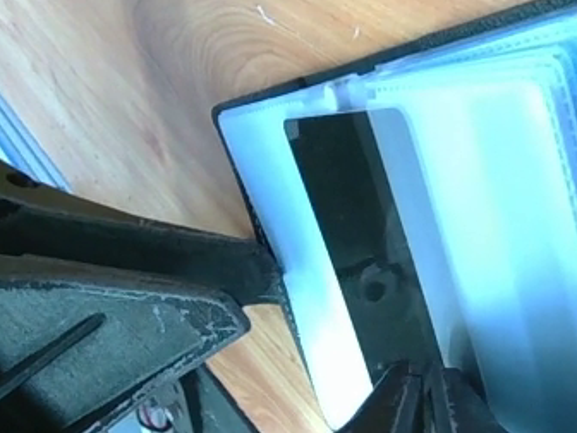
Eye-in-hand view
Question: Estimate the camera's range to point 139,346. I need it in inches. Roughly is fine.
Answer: 8in.

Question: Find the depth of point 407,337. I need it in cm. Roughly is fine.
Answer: 15cm.

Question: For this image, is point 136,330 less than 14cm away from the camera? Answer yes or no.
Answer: No.

